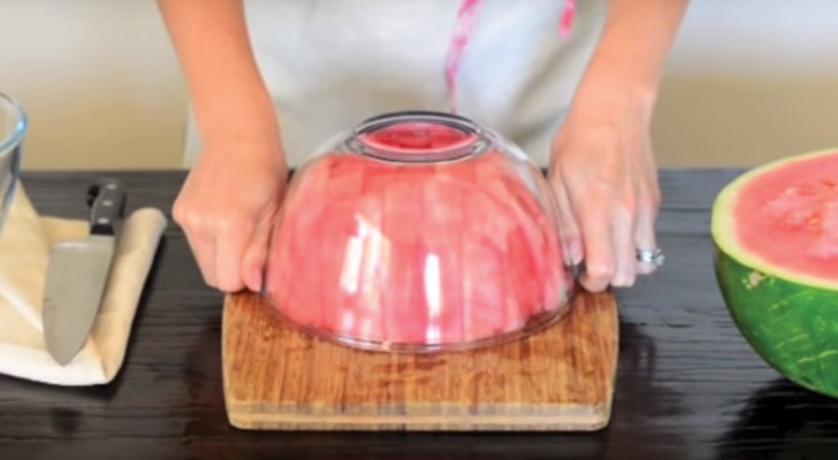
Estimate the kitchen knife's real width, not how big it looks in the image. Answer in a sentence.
The breadth of the kitchen knife is about 0.05 m.

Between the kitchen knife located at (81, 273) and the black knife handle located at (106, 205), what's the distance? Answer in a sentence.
From the kitchen knife located at (81, 273) to the black knife handle located at (106, 205) it is 0.12 m.

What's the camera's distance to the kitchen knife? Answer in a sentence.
The range from the camera to the kitchen knife is 1.70 m.

